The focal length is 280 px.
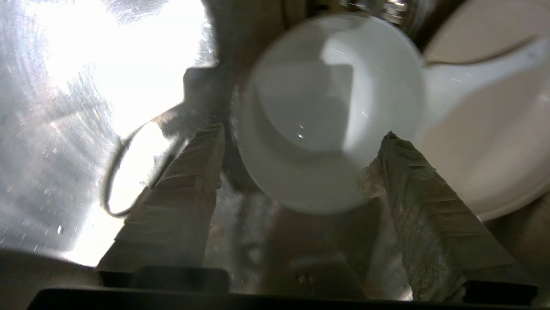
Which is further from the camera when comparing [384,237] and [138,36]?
[384,237]

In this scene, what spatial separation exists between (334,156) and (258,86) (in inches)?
3.06

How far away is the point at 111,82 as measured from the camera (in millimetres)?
170

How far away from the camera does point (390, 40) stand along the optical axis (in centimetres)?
17.6

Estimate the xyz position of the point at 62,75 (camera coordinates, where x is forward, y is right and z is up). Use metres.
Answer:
(0.160, -0.125, 0.047)

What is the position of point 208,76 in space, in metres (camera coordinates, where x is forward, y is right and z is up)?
(0.184, -0.045, 0.053)

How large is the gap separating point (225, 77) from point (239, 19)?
0.038m

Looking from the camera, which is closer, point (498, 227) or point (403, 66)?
point (403, 66)

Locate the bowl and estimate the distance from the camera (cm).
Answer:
(330,108), 20.5 cm

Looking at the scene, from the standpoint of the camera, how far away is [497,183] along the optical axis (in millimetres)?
263

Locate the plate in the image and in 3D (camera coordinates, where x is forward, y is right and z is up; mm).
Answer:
[494, 163], at (262, 210, -7)

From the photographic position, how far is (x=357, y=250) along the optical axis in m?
0.271

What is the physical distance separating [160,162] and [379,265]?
0.233 metres

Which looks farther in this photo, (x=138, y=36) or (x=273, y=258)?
(x=273, y=258)

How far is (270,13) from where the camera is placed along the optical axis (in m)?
0.178

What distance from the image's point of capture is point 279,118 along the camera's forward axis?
203 millimetres

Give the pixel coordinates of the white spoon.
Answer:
(472, 73)

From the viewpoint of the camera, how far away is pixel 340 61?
194 millimetres

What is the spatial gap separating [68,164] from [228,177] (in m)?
0.107

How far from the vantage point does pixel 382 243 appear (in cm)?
27.5
